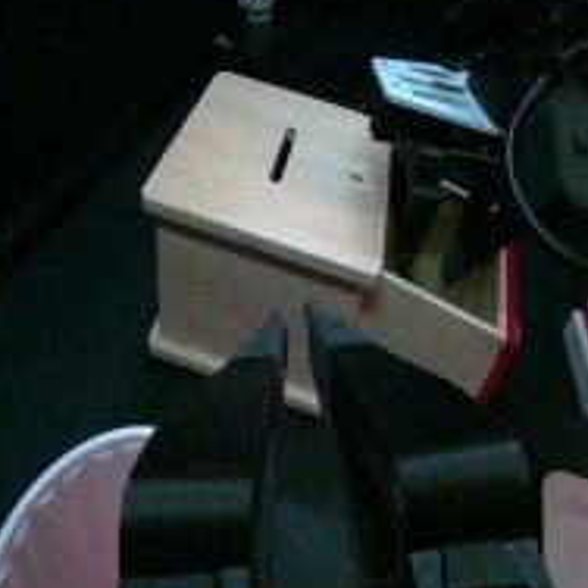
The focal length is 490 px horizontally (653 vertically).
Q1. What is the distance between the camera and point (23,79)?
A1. It's about 0.417 m away.

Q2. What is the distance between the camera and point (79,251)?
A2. It's about 0.448 m away.

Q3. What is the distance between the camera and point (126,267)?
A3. It's about 0.443 m away.

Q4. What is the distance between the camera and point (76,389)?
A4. It's about 0.365 m away.

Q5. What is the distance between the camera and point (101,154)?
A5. It's about 0.519 m away.

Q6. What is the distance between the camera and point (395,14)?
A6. It's about 0.822 m away.

